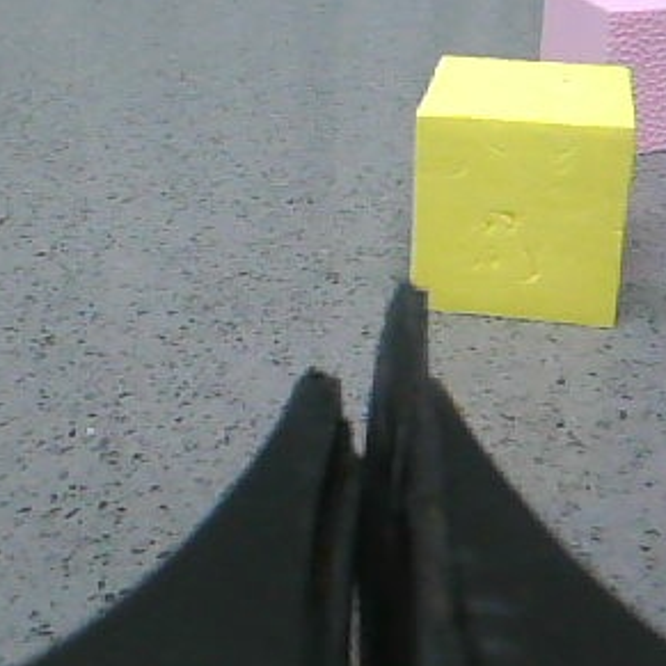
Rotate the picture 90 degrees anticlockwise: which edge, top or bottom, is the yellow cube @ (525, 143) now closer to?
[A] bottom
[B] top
B
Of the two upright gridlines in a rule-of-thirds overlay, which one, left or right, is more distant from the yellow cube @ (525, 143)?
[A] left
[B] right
A
